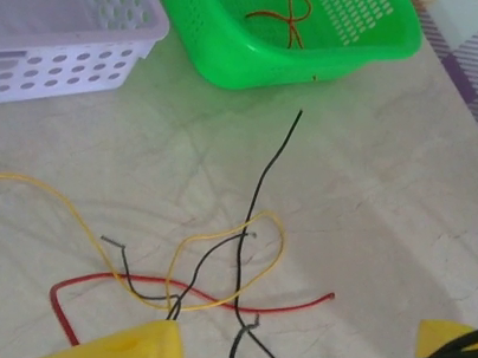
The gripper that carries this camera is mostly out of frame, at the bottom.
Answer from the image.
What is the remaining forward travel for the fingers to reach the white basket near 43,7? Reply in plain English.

The white basket near 43,7 lies ahead of the gripper tips, along the gripper axis, by 12.2 inches.

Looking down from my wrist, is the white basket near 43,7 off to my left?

Yes.

